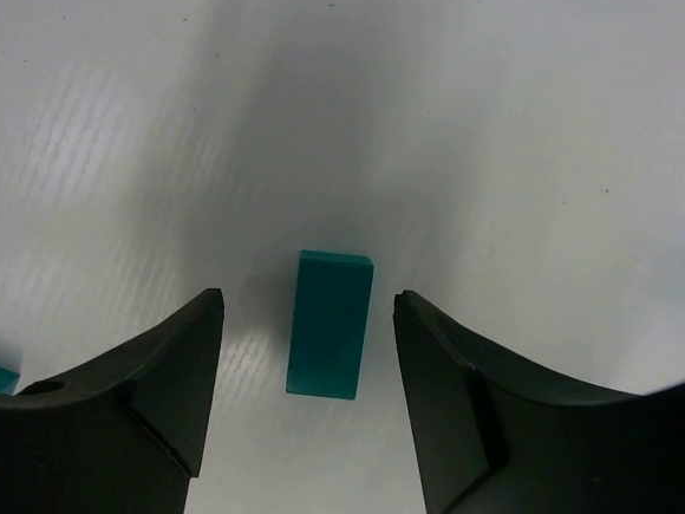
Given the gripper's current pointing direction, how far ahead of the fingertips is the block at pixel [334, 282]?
about 0.007 m
